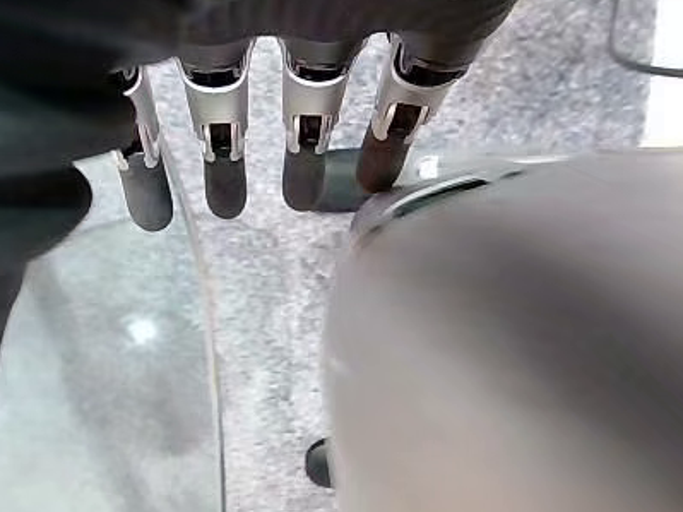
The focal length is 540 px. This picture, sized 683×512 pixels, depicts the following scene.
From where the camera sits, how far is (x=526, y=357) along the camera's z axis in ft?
0.370

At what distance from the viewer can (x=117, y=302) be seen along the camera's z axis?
640mm

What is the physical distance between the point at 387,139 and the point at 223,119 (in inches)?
1.65

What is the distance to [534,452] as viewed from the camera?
0.319 feet

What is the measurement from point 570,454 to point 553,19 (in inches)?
24.33

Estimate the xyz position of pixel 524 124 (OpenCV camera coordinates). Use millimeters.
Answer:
(188, -135, 637)

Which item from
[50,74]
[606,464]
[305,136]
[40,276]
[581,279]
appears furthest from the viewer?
[40,276]

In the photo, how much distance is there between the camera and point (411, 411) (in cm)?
12.1

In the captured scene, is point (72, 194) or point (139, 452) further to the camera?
point (139, 452)

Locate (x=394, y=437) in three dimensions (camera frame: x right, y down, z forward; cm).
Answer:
(1.2, 4.1, 12.1)

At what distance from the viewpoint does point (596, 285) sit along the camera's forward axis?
11.8cm

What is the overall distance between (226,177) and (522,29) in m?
0.554

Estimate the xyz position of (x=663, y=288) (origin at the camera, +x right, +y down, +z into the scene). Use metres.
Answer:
(0.058, 0.007, 0.111)

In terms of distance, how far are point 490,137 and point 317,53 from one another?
55.8 cm

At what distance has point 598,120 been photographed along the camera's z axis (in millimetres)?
642

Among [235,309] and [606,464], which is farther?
[235,309]

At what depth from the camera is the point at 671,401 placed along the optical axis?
9.2 centimetres

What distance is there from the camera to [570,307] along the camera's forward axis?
117 millimetres

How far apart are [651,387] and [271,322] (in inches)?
22.69

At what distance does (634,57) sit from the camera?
0.636m

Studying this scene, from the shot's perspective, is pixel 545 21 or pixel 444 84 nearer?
pixel 444 84

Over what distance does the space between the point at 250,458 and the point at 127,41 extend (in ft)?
2.250

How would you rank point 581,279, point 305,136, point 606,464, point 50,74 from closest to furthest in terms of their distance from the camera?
point 50,74, point 606,464, point 581,279, point 305,136
